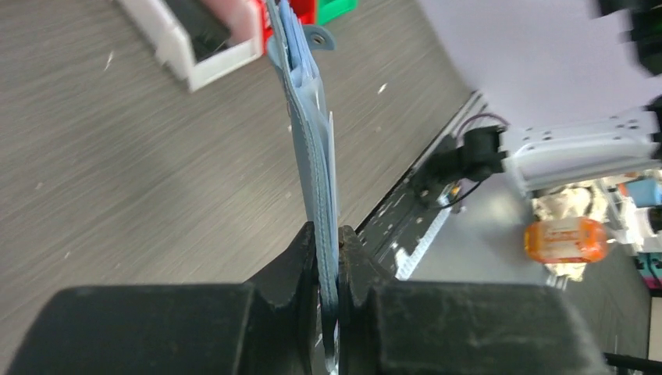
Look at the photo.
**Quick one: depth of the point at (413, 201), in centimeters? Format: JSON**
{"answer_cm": 63.9}

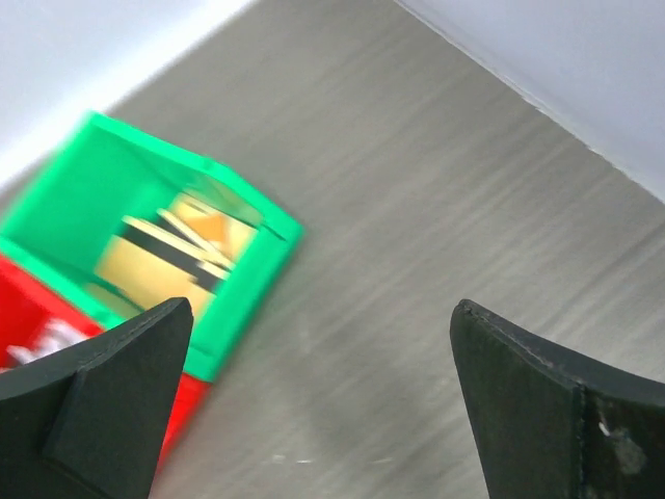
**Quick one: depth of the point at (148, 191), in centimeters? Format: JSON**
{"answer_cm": 36.6}

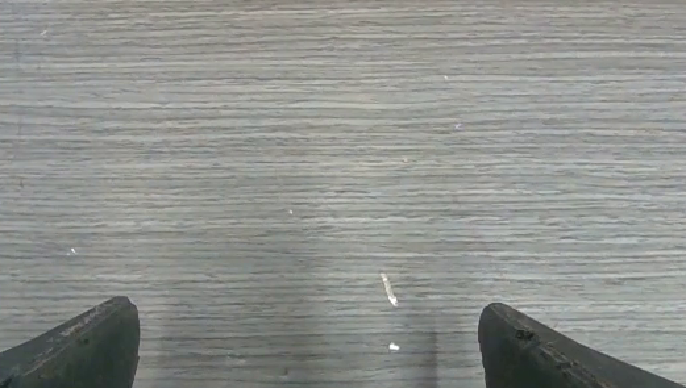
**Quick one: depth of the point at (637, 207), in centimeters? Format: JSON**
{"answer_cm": 19.2}

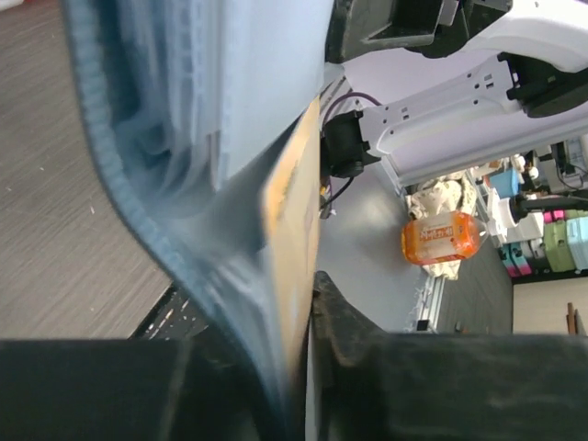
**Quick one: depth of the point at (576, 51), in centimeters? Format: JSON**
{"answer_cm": 35.2}

